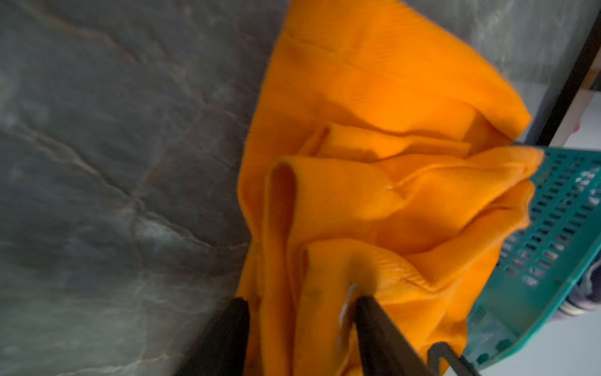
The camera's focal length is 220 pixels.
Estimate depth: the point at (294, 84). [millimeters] 78 mm
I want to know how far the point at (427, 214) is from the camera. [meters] 0.115 m
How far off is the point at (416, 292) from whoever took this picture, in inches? 4.1 in
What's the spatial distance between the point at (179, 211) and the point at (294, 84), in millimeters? 60 mm
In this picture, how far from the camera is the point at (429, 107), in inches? 4.1 in
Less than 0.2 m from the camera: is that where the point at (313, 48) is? yes
